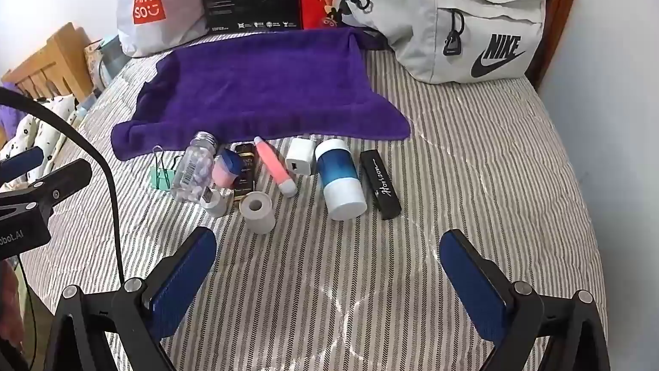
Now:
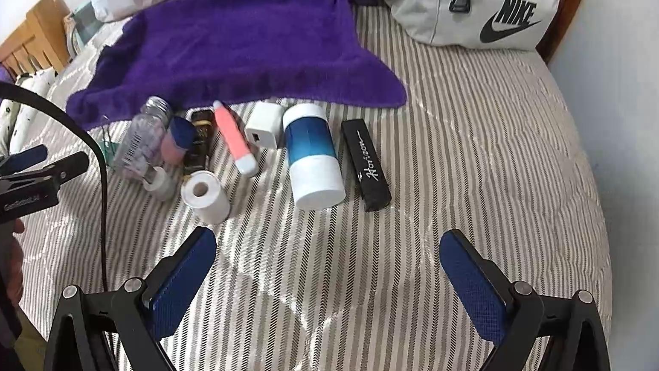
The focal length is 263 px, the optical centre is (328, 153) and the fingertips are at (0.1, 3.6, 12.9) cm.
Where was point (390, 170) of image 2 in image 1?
[400, 188]
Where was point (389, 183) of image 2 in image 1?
[399, 198]
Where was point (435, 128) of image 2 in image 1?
[434, 154]
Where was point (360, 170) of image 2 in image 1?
[376, 188]
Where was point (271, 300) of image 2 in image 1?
[312, 290]
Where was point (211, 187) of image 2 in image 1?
[264, 204]
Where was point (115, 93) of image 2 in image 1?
[162, 127]
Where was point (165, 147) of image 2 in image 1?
[216, 173]
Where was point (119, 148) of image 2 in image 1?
[176, 174]
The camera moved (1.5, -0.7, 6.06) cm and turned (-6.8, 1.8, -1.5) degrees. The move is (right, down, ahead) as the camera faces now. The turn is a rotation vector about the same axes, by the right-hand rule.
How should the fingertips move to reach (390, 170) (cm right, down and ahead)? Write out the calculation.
In image 1: (400, 188)
Lens distortion: too large to triangulate
Estimated depth ≈ 20.8 cm
Right of the camera = (x − centre x) × depth ÷ focal length = (390 − 328) × 20.8 ÷ 263 = 4.9 cm
Down from the camera = (y − centre y) × depth ÷ focal length = (170 − 153) × 20.8 ÷ 263 = 1.3 cm
Offset = (right, down, depth) − fingertips = (4.9, 1.3, 20.8) − (0.1, 3.6, 12.9) = (4.8, -2.3, 7.9) cm
If I closed now, would that point be between the fingertips? no
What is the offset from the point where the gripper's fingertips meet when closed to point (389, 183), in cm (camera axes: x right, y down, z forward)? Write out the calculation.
In image 1: (399, 198)
Lens distortion: too large to triangulate
Estimated depth ≈ 20.2 cm
Right of the camera = (x − centre x) × depth ÷ focal length = (389 − 328) × 20.2 ÷ 263 = 4.7 cm
Down from the camera = (y − centre y) × depth ÷ focal length = (183 − 153) × 20.2 ÷ 263 = 2.3 cm
Offset = (right, down, depth) − fingertips = (4.7, 2.3, 20.2) − (0.1, 3.6, 12.9) = (4.6, -1.3, 7.3) cm
If I closed now, would that point be between the fingertips? no
